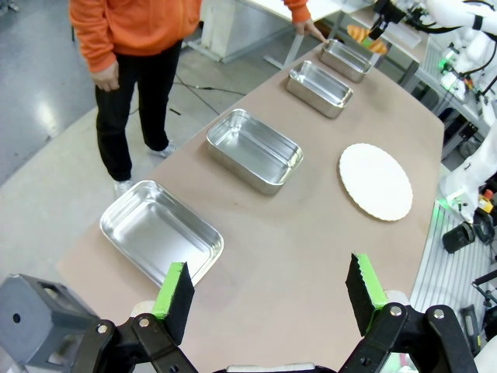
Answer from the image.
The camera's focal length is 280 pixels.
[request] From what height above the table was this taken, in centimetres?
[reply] The camera is 47.2 cm above the table.
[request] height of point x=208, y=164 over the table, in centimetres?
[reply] Point x=208, y=164 is 0.0 cm above the table.
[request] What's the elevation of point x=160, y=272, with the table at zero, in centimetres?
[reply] Point x=160, y=272 is 1.9 cm above the table.
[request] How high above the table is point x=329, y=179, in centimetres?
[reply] Relative to the table, the height of point x=329, y=179 is 0.0 cm.
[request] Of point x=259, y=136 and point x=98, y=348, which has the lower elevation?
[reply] The one that's lower is point x=259, y=136.
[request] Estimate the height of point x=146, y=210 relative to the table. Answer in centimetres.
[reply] Point x=146, y=210 is 1.8 cm above the table.
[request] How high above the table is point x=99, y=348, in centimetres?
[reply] Relative to the table, the height of point x=99, y=348 is 36.7 cm.
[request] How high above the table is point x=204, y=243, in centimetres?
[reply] Relative to the table, the height of point x=204, y=243 is 2.5 cm.
